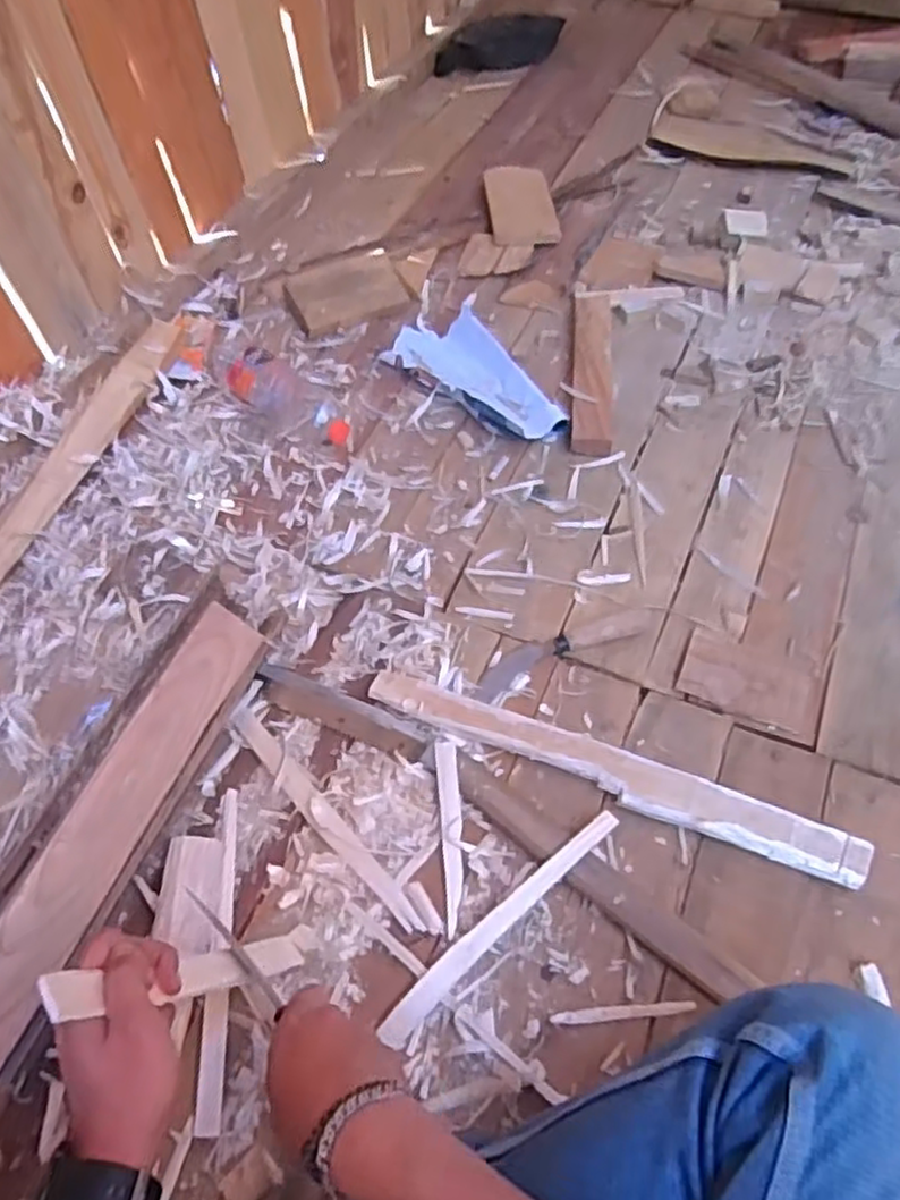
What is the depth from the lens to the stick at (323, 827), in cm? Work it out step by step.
Opposite edges: (238, 711), (415, 932)
Physical size parallel to the image plane ≈ 24.2 cm
Apparent size = sqrt((415 - 238)^2 + (932 - 711)^2) = 283 px
Focal length ≈ 820 px
Depth = focal length * physical size / apparent size = 820 * 24.2 / 283 = 70.1 cm
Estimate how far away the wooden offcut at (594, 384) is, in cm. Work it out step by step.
Opposite edges: (592, 293), (591, 456)
Physical size parallel to the image plane ≈ 20.6 cm
Apparent size = sqrt((592 - 591)^2 + (456 - 293)^2) = 163 px
Depth = focal length * physical size / apparent size = 820 * 20.6 / 163 = 103.6 cm
